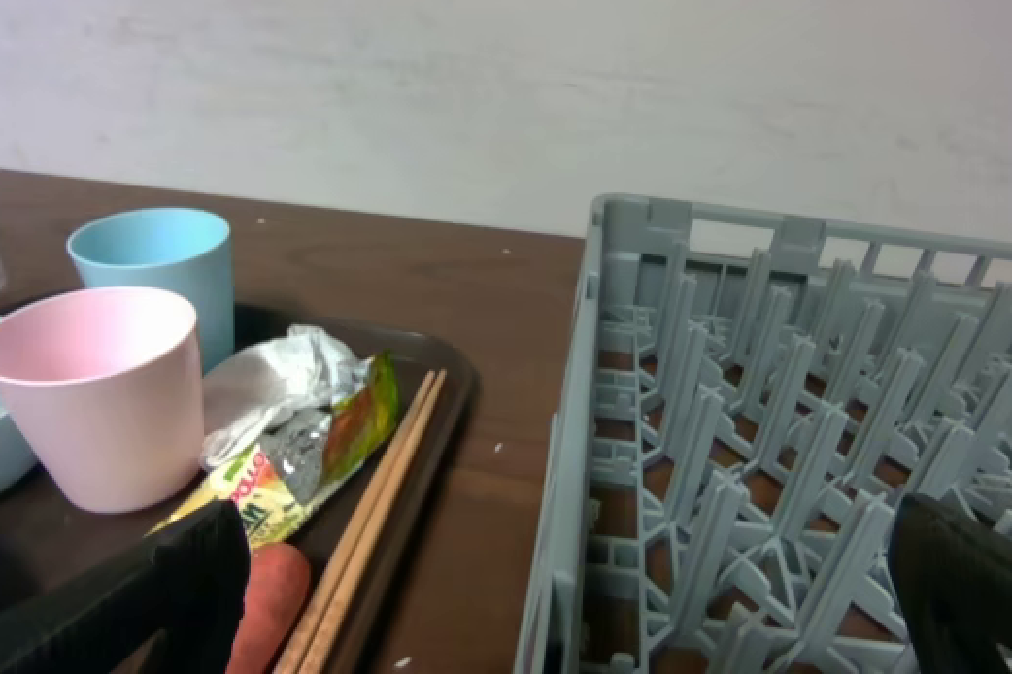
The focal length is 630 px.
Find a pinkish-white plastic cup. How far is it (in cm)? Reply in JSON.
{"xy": [86, 360], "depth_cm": 29.0}
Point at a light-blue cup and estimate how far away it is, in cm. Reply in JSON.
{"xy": [160, 247], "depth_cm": 36.0}
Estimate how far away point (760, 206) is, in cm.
59.0
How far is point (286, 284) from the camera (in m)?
0.481
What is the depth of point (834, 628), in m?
0.244
